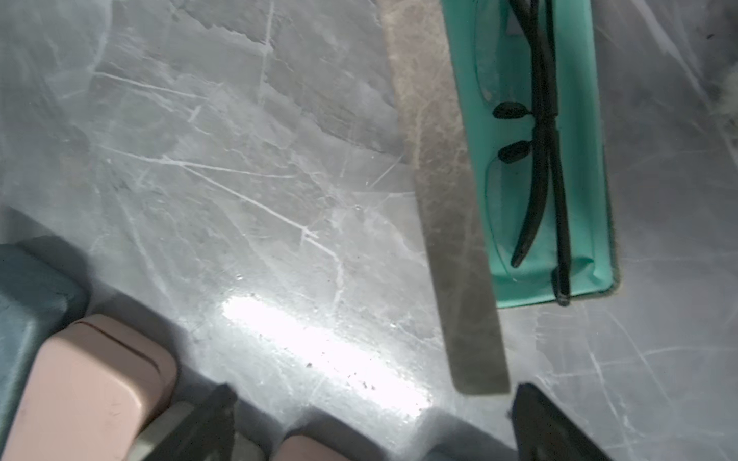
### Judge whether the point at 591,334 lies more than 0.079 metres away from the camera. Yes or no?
yes

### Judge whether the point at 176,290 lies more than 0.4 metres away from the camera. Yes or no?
no

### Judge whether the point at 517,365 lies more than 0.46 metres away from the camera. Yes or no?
no

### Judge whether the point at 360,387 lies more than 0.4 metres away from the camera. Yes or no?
no

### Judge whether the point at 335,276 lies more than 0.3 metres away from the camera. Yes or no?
no

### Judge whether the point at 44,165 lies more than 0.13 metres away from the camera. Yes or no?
yes

